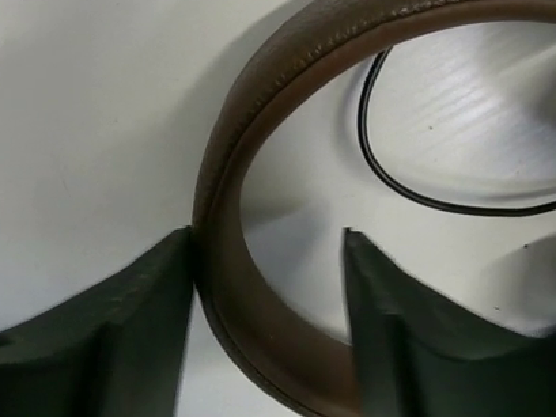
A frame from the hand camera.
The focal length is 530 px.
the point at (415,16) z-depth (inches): 4.1
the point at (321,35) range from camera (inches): 4.3
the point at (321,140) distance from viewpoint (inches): 6.2
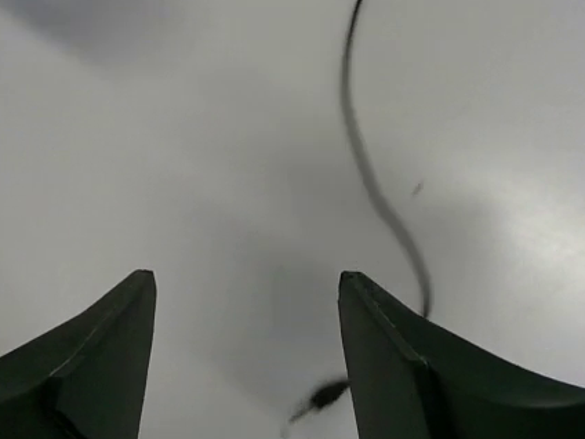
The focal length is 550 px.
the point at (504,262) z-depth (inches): 9.9
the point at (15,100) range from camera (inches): 13.1
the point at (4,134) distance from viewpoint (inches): 13.2
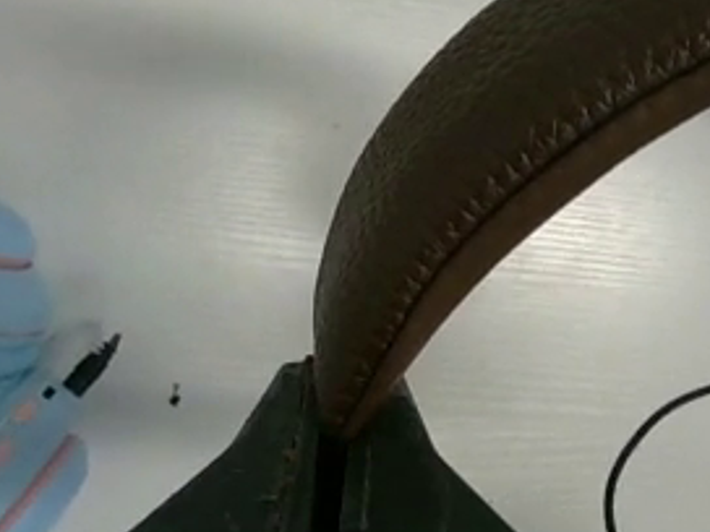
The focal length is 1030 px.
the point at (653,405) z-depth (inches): 17.6
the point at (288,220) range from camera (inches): 15.9
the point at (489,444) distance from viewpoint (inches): 17.0
